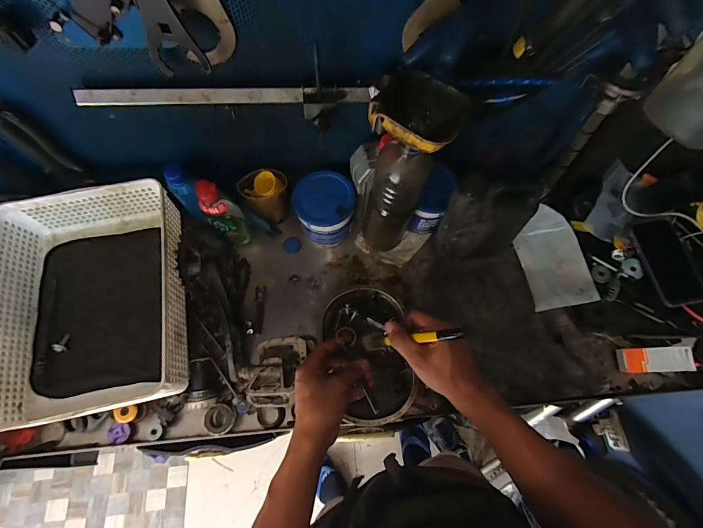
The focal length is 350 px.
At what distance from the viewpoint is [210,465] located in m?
1.257

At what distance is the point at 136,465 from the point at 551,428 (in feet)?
4.559

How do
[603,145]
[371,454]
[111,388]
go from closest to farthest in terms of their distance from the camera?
1. [111,388]
2. [603,145]
3. [371,454]

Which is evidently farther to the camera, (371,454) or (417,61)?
(371,454)

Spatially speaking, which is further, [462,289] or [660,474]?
[660,474]

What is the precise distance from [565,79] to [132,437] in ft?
2.695

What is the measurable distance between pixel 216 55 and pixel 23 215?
41.0 cm

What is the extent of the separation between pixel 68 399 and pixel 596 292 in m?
0.820

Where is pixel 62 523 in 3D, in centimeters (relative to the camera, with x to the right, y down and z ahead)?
(-97.4, 88.0, 119.8)

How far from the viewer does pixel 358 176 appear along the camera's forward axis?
0.568 metres

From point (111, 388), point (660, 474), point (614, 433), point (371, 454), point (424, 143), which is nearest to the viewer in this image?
point (424, 143)

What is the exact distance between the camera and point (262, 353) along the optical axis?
0.559 meters

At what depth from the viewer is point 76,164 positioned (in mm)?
576

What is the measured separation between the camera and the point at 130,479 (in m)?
1.236

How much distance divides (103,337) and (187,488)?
0.973m

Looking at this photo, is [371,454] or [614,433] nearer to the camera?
[614,433]

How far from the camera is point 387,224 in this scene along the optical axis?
1.834 feet

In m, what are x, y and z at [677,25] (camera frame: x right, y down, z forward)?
(0.285, -0.207, 0.299)

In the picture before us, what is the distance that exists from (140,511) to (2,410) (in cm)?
100.1

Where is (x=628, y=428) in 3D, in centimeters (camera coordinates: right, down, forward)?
(80.4, 47.5, 95.2)

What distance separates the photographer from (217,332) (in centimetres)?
59.1

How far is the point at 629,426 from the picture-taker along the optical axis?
945mm

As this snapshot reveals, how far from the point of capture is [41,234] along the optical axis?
604 millimetres
